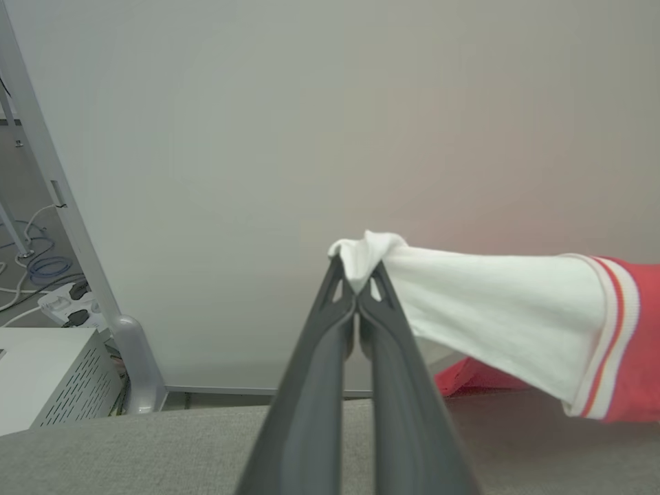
How much further away from here is the point at [164, 150] than the point at [290, 23]? (Unit: centimetres) -> Approx. 7.0 centimetres.
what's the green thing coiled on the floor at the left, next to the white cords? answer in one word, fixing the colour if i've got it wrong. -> blue
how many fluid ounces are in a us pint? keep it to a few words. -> 16 fluid ounces
camera to the point at [147, 443] distance pls
(Unit: centimetres) -> Approx. 25.5 centimetres.
Report the point-to-point distance between the point at [89, 369] and the pale wall panel located at [316, 137]. (Unit: centimetres) -> Approx. 54.0 centimetres.
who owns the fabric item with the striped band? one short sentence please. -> i can't tell who owns it from a photo.
Identify whichever of the pale wall panel located at [316, 137] and the point at [157, 392] lies farther from the camera. -> The point at [157, 392].
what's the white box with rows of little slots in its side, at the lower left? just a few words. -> a vented metal case or cabinet
